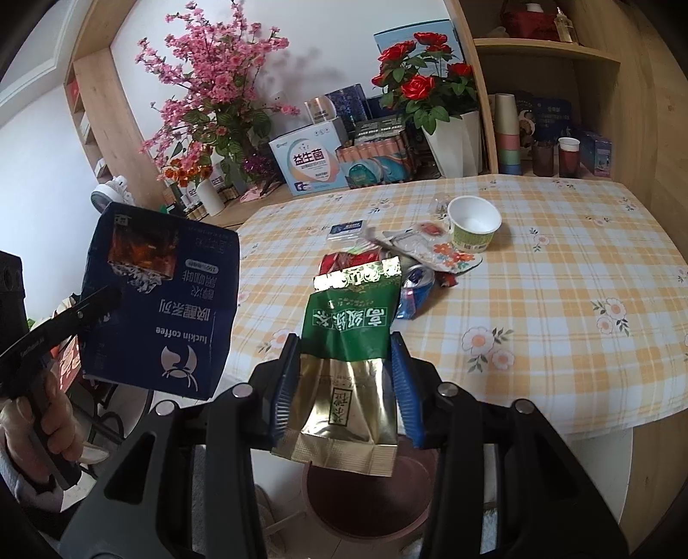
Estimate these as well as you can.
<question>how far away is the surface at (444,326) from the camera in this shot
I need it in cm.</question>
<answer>30.3 cm, roughly.</answer>
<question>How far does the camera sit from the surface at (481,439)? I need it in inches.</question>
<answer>Roughly 2.1 in.</answer>
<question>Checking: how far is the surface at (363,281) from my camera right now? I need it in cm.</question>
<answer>It's roughly 14.0 cm from the lens.</answer>
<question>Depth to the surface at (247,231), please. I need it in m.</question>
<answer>It's roughly 0.765 m from the lens.</answer>
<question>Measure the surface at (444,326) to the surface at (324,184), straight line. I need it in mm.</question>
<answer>It comes to 726 mm.</answer>
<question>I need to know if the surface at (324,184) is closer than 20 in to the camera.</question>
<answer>nope</answer>
